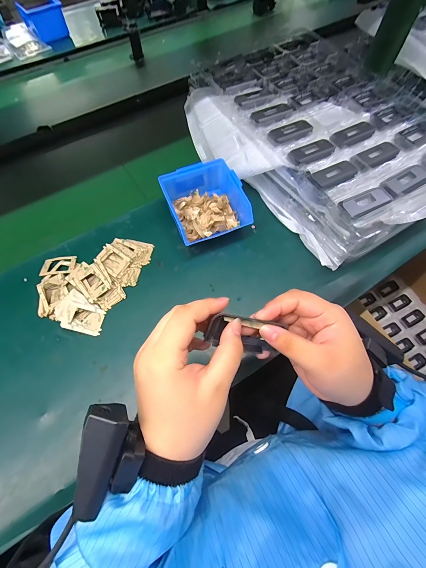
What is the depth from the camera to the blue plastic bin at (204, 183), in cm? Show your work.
Edges: (170, 212), (242, 187)
Physical size parallel to the image plane: about 13.3 cm
Size in the image = sqrt((242 - 170)^2 + (212 - 187)^2) = 76 px
Focal length: about 250 px
Distance from the camera = focal length * physical size / size in the image = 250 * 13.3 / 76 = 43.8 cm
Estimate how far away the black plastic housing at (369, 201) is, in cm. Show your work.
Edges: (346, 212), (387, 192)
Physical size parallel to the image plane: about 6.7 cm
Size in the image = sqrt((387 - 346)^2 + (212 - 192)^2) = 46 px
Distance from the camera = focal length * physical size / size in the image = 250 * 6.7 / 46 = 36.4 cm
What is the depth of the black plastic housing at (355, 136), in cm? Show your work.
Edges: (333, 143), (373, 126)
Physical size parallel to the image plane: about 7.4 cm
Size in the image = sqrt((373 - 333)^2 + (143 - 126)^2) = 43 px
Distance from the camera = focal length * physical size / size in the image = 250 * 7.4 / 43 = 43.0 cm
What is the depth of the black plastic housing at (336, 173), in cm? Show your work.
Edges: (315, 183), (355, 167)
Physical size parallel to the image plane: about 6.8 cm
Size in the image = sqrt((355 - 315)^2 + (183 - 167)^2) = 43 px
Distance from the camera = focal length * physical size / size in the image = 250 * 6.8 / 43 = 39.5 cm
